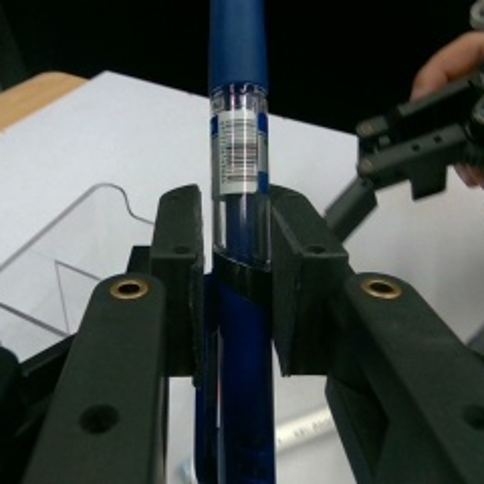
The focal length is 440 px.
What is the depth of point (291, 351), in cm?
7.4
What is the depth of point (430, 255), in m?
0.36
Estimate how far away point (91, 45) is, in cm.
108.4
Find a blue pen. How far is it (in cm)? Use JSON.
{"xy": [240, 277], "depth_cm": 8.0}
